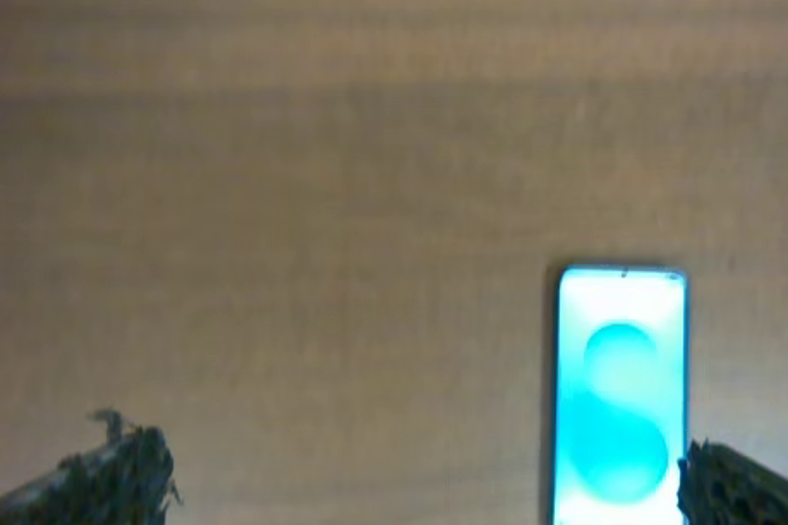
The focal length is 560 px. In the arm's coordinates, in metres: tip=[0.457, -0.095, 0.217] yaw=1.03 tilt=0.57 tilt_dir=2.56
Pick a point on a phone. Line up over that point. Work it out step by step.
Phone: at (620, 325)
Where the gripper would land: (422, 377)
Gap right in the image ~ 0.111 m
Gap up in the image ~ 0.031 m
Image right, in the arm's axes = (cos(yaw), sin(yaw)) = (cos(1.03), sin(1.03)) = (0.515, 0.857)
Image up, in the arm's axes = (-sin(yaw), cos(yaw)) = (-0.857, 0.515)
Move = gap right * image right + gap up * image up = 0.111 * (0.515, 0.857) + 0.031 * (-0.857, 0.515) = (0.031, 0.111) m
New position = tip + move = (0.457, -0.095) + (0.031, 0.111) = (0.488, 0.016) m
Length of the move = sqrt(0.031**2 + 0.111**2) = 0.115 m
Lined up already (within 0.02 m)? 0.115 >= 0.02, so no
